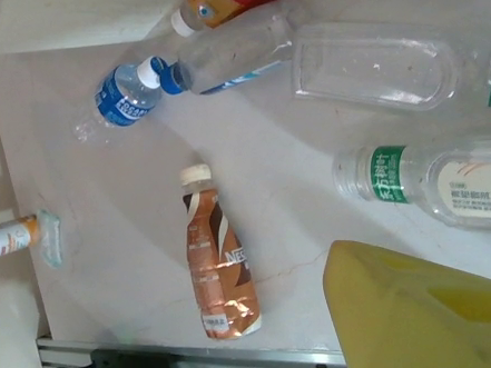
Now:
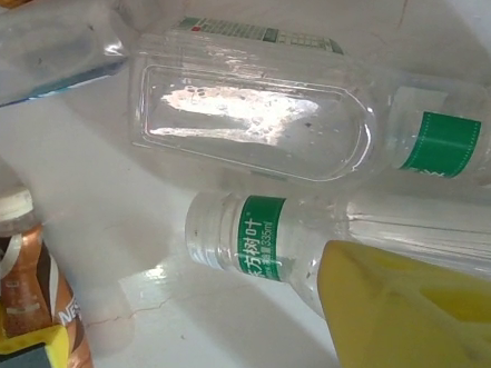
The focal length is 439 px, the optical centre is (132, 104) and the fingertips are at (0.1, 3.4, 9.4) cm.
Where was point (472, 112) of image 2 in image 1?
out of view
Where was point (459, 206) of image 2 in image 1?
out of view
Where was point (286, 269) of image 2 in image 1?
[409, 189]
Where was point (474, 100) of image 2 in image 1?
out of view
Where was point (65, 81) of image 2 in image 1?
[250, 68]
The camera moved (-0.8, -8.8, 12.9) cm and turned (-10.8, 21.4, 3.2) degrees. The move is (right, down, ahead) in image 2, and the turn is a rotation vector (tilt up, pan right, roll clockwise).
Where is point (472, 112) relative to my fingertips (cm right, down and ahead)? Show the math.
Match in image 1: out of view, so can't triangulate
Depth by eye ≈ 16.0 cm
Right of the camera ≈ 12.6 cm
Down from the camera ≈ 0.3 cm
Offset = (right, down, depth) - fingertips = (12.6, 0.3, 16.0) - (0.1, 3.4, 9.4) = (12.5, -3.1, 6.6) cm
Would closing now pinch that exact spot? no
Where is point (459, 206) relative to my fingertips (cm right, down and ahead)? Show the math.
Match in image 1: out of view, so can't triangulate
Depth by eye ≈ 17.3 cm
Right of the camera ≈ 13.1 cm
Down from the camera ≈ 4.1 cm
Offset = (right, down, depth) - fingertips = (13.1, 4.1, 17.3) - (0.1, 3.4, 9.4) = (13.0, 0.7, 7.9) cm
Would closing now pinch that exact spot? no
